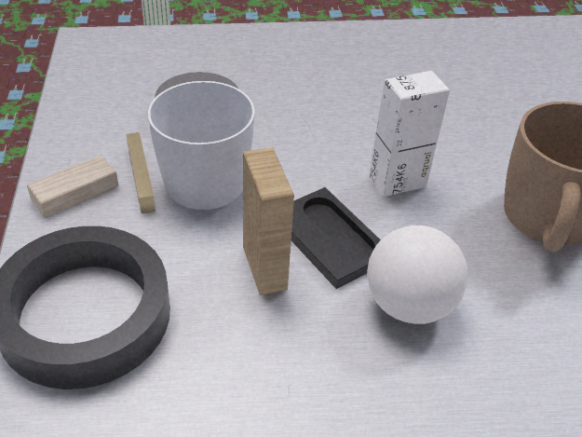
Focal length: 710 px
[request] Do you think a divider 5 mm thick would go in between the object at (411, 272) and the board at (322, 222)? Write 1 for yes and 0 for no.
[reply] 1
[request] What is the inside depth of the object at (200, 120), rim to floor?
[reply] 59 mm
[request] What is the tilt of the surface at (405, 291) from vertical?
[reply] 26°
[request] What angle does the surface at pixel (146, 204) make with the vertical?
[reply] 0°
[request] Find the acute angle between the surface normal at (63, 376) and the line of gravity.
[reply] 90°
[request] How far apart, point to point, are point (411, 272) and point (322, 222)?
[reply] 106 mm
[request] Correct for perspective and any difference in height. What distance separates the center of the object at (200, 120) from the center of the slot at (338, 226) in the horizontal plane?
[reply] 105 mm
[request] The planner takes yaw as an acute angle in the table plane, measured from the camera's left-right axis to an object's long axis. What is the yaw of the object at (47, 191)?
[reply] 38°
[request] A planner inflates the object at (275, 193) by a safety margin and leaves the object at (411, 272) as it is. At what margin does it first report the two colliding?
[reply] 46 mm
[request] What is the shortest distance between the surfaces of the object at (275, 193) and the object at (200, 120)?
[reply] 35 mm
